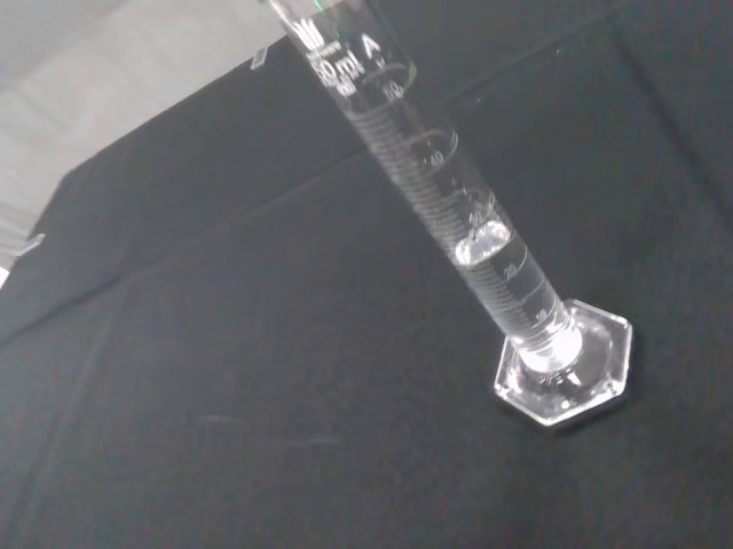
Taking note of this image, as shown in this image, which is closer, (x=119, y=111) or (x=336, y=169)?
(x=336, y=169)

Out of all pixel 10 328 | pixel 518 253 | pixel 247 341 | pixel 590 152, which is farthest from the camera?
pixel 10 328

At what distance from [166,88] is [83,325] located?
1.35 meters

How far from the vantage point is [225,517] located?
35.9 cm

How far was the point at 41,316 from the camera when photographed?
67.3 centimetres

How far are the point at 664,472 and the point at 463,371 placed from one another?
4.13 inches

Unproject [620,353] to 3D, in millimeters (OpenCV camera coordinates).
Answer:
(101, 32, 285)

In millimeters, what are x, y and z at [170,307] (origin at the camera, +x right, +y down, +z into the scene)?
(-154, 24, 541)

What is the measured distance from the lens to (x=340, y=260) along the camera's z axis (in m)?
0.45

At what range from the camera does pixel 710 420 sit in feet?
0.83

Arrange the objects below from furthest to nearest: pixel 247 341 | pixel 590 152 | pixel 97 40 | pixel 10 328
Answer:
pixel 97 40 → pixel 10 328 → pixel 247 341 → pixel 590 152

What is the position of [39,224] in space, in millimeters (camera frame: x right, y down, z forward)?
(-407, -63, 871)

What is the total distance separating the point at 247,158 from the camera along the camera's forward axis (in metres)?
0.65

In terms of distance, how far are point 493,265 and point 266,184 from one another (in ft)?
1.21

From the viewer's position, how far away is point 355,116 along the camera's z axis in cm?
21.1

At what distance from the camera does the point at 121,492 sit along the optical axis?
421mm

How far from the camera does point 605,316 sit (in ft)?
0.99

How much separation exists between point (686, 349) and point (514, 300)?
74mm

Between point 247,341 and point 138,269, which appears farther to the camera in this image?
point 138,269

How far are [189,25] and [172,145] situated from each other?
1.09 m

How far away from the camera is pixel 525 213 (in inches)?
15.06

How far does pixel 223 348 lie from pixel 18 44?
154.0 centimetres

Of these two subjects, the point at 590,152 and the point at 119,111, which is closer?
the point at 590,152
